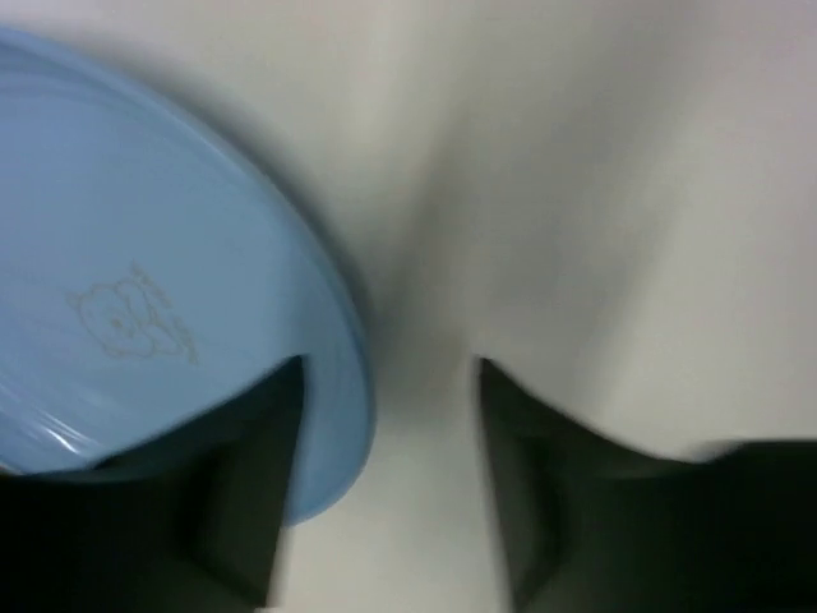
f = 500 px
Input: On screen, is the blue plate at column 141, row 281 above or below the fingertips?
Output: above
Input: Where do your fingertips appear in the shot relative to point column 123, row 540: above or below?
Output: above
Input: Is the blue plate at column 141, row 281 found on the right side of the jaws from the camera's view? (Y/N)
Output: N
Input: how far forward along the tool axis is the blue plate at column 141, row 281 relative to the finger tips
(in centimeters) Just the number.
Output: 3.7
